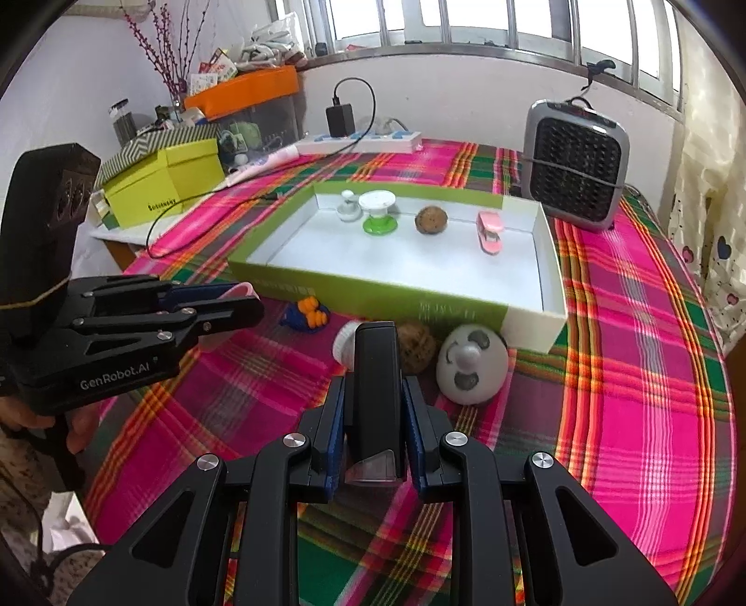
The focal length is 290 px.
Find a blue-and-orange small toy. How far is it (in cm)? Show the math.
Location: (304, 316)
Edges: (300, 331), (313, 296)
Size in pixels = √((313 − 300)² + (331 − 296)²) = 37 px
Actual size ≈ 2.5 cm
Distance = focal length × actual size / size in pixels = 290 × 2.5 / 37 = 19.6 cm
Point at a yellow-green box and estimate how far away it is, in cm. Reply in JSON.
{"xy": [177, 173], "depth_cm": 37.4}
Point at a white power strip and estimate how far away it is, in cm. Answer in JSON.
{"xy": [402, 141], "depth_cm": 42.1}
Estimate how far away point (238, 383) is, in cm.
17.2
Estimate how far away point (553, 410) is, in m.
0.133
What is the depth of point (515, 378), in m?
0.151
